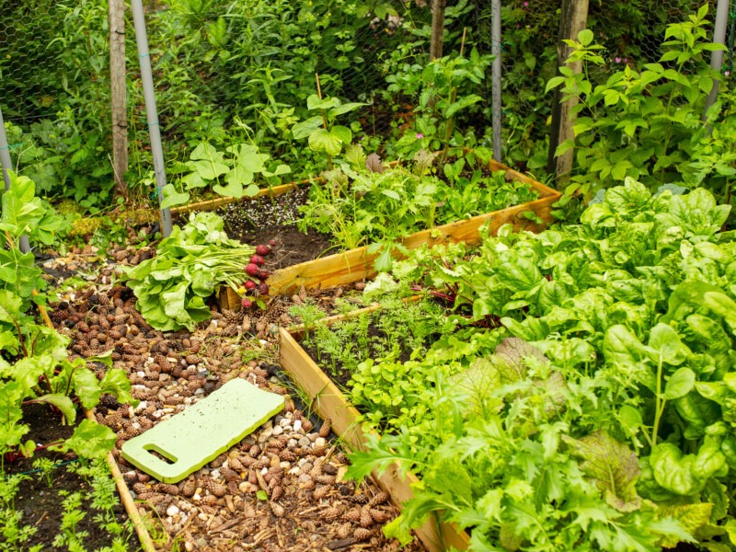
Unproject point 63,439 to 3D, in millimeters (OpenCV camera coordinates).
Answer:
(-1087, 585, 2894)

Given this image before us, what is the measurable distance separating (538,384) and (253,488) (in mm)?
1163

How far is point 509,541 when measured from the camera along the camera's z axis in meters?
2.20

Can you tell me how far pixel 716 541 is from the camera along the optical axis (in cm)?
247

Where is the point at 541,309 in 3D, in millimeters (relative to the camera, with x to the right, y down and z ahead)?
(596, 116, 2914)

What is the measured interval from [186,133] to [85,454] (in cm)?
262

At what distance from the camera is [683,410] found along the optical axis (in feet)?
7.64

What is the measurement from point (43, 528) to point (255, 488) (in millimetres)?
768

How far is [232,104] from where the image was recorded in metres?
5.22

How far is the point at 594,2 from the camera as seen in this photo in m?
5.00

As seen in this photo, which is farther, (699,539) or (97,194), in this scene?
(97,194)

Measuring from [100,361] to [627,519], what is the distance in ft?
6.93

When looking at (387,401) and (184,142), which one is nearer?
(387,401)

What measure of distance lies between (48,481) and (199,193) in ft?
8.25

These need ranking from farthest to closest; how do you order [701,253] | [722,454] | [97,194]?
[97,194] > [701,253] > [722,454]

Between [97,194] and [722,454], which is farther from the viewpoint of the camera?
[97,194]

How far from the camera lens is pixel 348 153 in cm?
466

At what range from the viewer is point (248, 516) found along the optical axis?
287cm

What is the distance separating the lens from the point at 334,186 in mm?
4471

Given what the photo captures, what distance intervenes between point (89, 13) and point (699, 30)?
3.31 meters

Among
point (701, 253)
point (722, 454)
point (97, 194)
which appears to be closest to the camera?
point (722, 454)

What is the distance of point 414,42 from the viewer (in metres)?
5.53

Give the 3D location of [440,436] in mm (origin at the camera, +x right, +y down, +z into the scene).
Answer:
(214, 479, 2494)
